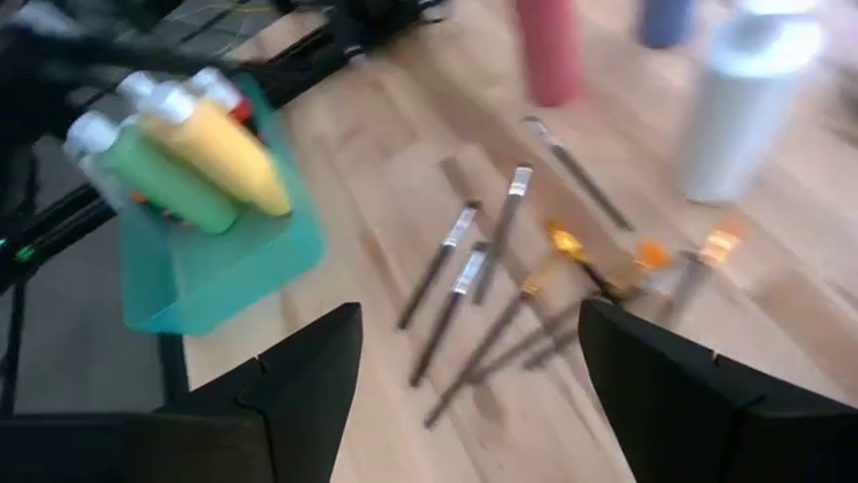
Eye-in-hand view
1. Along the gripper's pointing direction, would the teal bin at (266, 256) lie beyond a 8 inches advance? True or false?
True.
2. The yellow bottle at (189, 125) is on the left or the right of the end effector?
The yellow bottle at (189, 125)? left.
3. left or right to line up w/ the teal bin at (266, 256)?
Left, as far as I can tell.
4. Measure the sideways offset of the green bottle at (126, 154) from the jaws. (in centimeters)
That's 29 centimeters to the left.
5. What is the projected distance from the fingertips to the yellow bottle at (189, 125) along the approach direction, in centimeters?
28 centimeters.
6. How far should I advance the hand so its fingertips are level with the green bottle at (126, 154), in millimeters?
The green bottle at (126, 154): 288 millimeters.
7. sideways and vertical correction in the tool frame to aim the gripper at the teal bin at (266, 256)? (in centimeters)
You'd move 17 centimeters to the left and 9 centimeters down.
